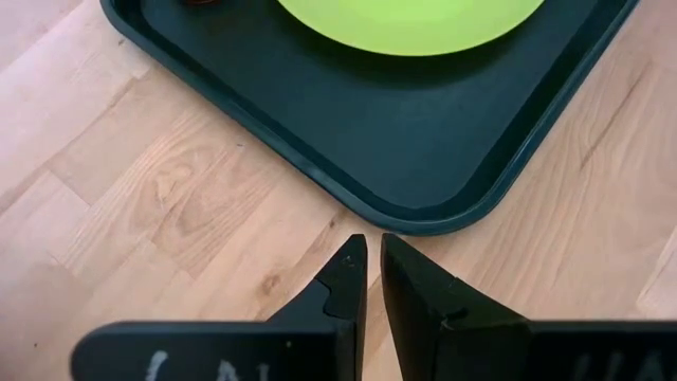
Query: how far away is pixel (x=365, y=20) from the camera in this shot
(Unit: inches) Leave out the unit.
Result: 10.3
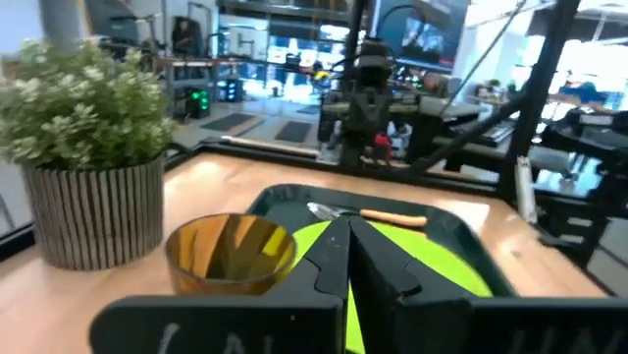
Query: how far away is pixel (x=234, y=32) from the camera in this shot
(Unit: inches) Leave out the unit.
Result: 202.8
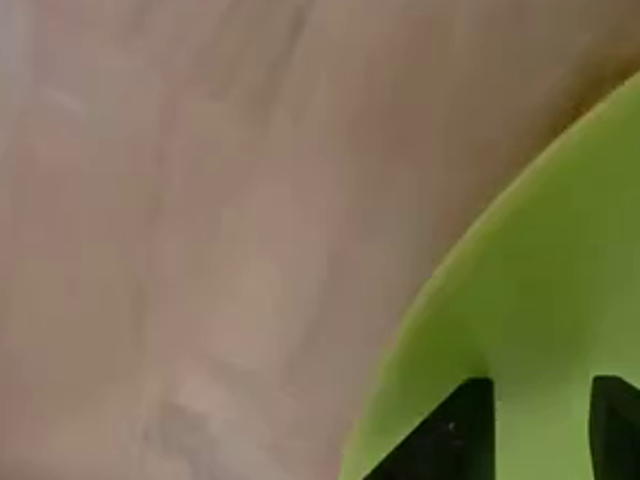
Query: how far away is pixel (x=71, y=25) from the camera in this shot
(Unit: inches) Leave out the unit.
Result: 4.6
